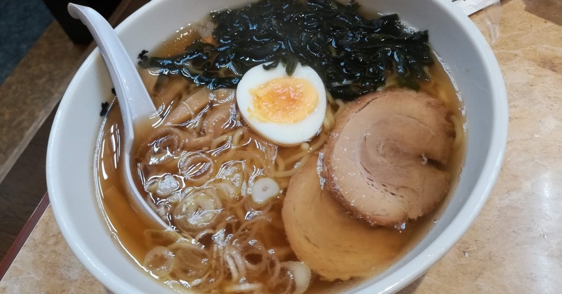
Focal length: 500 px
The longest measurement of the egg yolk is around 4 cm.
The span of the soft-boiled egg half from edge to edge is 4 cm.
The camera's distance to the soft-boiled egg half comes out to 27 cm.
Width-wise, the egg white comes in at 4 cm.
